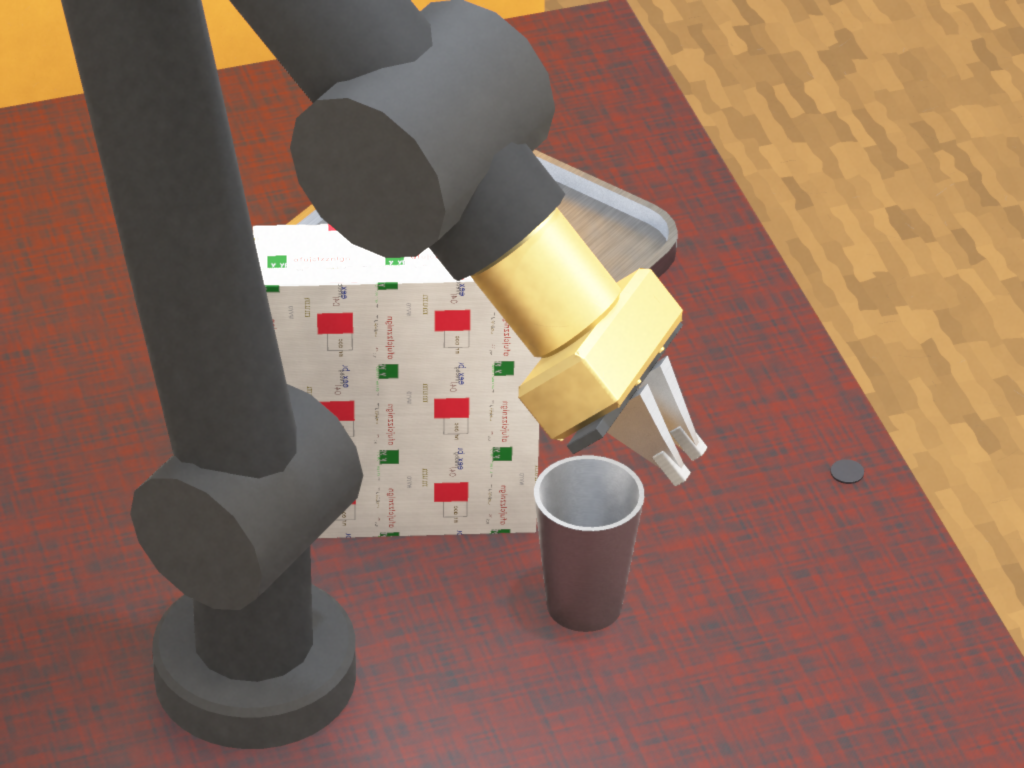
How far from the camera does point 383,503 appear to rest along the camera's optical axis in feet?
7.306

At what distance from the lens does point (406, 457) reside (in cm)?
220.2

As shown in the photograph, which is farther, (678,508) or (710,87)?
(710,87)

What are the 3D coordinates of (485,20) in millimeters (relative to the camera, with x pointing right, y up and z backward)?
(-13, 181, -1777)

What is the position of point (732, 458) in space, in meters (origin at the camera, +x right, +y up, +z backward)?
(0.143, -0.048, -2.307)

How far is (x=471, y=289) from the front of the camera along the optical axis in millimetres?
2117

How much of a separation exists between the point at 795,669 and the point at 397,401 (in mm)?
292

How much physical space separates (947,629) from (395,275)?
0.408 metres

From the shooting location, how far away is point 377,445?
219.4 cm

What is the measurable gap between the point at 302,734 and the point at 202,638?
0.270ft

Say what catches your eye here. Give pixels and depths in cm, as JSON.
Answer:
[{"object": "cup", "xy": [587, 538], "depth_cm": 212.1}]

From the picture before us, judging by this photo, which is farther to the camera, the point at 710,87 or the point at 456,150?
the point at 710,87

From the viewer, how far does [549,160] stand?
251.4cm

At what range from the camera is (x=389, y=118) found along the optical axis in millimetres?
1719

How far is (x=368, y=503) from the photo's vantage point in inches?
87.64

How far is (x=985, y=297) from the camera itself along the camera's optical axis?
3611 millimetres

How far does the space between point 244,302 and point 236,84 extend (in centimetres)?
68.2

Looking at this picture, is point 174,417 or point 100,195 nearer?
point 174,417
